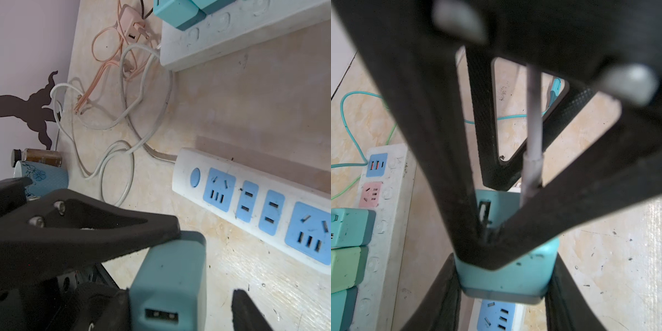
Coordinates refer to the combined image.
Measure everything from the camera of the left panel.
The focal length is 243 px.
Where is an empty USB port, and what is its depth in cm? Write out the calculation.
Pixel: (161, 315)
Edges: (145, 313), (178, 318)
Span in the image = √((178 − 145)² + (318 − 313)²) = 33 px
Real span ≈ 1.2 cm
Depth = focal length × real span / span in the image = 243 × 1.2 / 33 = 8.8 cm
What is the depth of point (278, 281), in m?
0.224
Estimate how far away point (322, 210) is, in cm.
17.7
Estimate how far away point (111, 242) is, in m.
0.104
